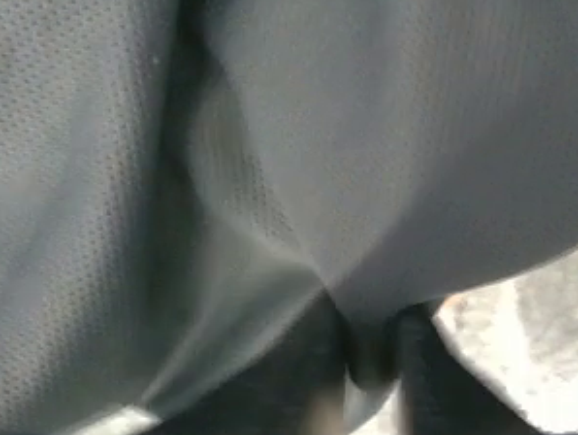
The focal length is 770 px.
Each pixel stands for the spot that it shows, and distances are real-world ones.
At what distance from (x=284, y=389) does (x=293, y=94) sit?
2.15 inches

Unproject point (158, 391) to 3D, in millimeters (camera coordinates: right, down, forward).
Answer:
(-24, 33, 149)

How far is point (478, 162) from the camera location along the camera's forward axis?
125 mm

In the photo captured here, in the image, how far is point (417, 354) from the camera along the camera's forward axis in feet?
0.34

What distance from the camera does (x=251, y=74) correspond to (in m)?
0.13

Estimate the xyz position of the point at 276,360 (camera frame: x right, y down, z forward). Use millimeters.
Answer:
(-1, 19, 106)

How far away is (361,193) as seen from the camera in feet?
0.42

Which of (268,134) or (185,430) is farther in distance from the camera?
(268,134)

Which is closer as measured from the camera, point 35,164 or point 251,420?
point 251,420

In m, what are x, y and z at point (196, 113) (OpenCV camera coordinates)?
(-0.015, -0.018, 0.134)

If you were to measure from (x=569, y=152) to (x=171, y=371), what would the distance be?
0.275ft

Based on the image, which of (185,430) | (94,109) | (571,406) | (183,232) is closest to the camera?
(185,430)

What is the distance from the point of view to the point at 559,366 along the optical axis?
233 millimetres

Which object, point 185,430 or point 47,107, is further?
point 47,107

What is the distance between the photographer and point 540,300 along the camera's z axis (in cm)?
23.0

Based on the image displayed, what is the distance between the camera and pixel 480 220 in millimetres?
129

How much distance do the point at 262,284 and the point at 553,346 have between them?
12.4 centimetres

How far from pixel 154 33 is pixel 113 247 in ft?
0.11

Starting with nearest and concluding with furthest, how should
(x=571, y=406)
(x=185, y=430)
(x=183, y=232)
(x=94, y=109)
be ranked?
(x=185, y=430) < (x=94, y=109) < (x=183, y=232) < (x=571, y=406)

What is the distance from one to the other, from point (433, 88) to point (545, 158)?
0.079 feet

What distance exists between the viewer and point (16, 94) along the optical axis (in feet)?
0.39

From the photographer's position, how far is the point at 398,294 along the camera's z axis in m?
0.14

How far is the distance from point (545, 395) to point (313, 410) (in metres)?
0.17
